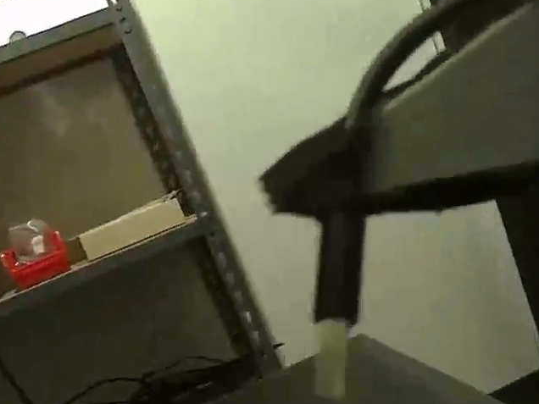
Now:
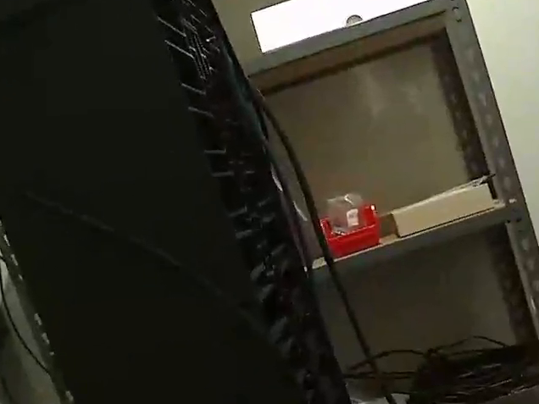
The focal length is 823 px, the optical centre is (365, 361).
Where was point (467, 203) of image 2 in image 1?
[155, 220]
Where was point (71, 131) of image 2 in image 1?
out of view
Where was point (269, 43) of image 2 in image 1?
out of view
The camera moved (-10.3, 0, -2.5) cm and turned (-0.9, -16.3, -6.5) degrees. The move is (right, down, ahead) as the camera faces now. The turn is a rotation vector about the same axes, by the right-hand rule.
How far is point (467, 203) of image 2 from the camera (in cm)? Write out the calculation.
Match in image 1: (155, 220)
Lens distortion: small
Without the rotation = (155, 220) rotated by (0.9, 16.3, 6.5) degrees = (410, 202)
Parallax in x = 410 − 467 = -57 px
Pixels from centre = 410 − 365 = 45 px
Depth = (focal length × move right − pixels from centre × move ahead) ÷ parallax = (823 × (-10.3) − 45 × (-2.5)) ÷ (-57) = (-8476.9 − (-112.5)) ÷ (-57) = -8364.4 ÷ (-57) = 146.7 cm
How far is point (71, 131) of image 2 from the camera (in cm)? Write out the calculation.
Match in image 1: out of view, so can't triangulate
Depth by eye ≈ 49.1 cm
